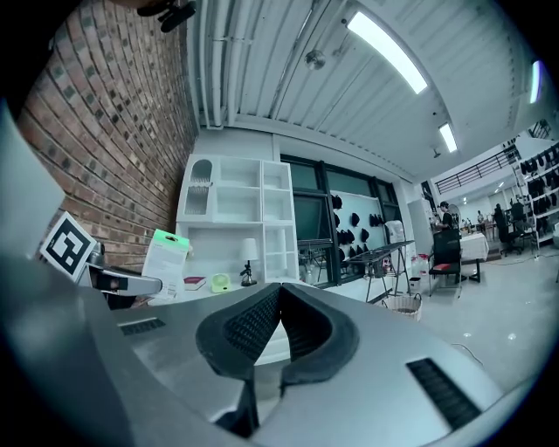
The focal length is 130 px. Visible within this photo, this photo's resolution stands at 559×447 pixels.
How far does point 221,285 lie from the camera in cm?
81.5

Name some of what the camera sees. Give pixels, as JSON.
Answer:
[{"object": "packet", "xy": [166, 262]}]

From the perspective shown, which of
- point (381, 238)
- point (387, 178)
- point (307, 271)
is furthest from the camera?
point (387, 178)

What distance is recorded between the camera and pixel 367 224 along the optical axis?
94.77 inches

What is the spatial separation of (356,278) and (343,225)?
956 mm

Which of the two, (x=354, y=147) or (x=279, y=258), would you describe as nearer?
(x=279, y=258)

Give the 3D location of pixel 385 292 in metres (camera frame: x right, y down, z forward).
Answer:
(1.800, 1.240, 1.731)

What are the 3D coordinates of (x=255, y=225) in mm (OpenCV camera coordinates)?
(-219, 49, 1177)

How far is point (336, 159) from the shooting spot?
2.302 m

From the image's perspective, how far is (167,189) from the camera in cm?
91.0

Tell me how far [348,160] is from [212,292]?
9.473ft

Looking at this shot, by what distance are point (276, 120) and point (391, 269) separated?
10.678ft

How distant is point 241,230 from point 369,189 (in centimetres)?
302.4

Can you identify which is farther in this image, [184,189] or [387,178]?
[387,178]

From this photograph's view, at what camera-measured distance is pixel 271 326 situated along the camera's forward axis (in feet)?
0.283

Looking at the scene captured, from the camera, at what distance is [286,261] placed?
1296 millimetres

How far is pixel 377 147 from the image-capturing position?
2211mm

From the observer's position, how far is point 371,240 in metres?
2.348
